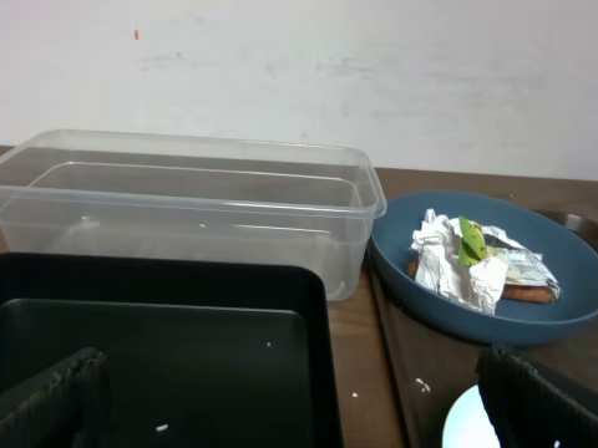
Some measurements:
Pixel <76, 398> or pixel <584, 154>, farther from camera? pixel <584, 154>
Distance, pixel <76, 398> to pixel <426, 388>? 10.0 in
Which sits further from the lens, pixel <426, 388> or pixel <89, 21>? pixel <89, 21>
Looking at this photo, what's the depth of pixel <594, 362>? 12.4 in
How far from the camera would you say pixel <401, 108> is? 22.9 in
